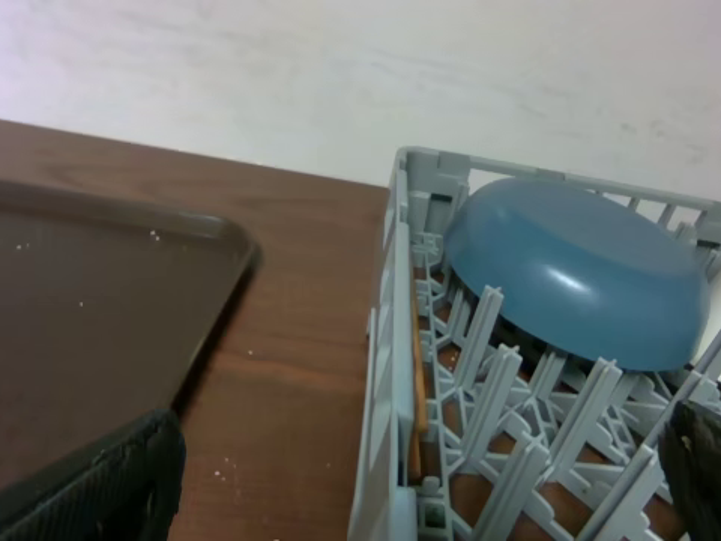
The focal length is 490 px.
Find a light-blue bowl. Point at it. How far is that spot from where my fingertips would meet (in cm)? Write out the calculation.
Where the fingertips would meet: pixel (413, 447), depth: about 9.5 cm
Light-blue bowl: pixel (601, 280), depth: about 29.0 cm
Forward = object depth - fingertip depth = 29.0 - 9.5 = 19.5 cm
Right of the fingertips: about 11.2 cm
Down from the fingertips: about -2.8 cm
Straight-line distance = sqrt(forward^2 + right^2 + down^2) = sqrt(19.5^2 + 11.2^2 + (-2.8)^2) = 22.7 cm
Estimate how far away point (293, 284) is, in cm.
40.5
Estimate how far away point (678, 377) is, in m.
0.365
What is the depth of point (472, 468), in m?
0.272
